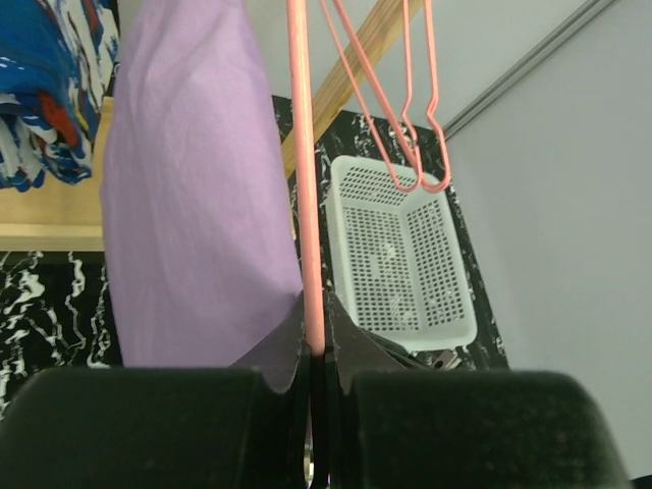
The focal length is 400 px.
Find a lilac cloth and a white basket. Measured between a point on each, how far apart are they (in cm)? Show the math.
Lilac cloth: pixel (205, 277), depth ≈ 16.9 cm
White basket: pixel (399, 275), depth ≈ 81.1 cm
Gap in the image plane ≈ 20.4 cm
Depth gap = 81.1 − 16.9 = 64.2 cm
Total distance = √(gap in the image plane² + depth gap²) = √(20.4² + 64.2²) = 67.4 cm
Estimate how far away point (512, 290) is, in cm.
89.6
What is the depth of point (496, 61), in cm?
86.5
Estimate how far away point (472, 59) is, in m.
0.846
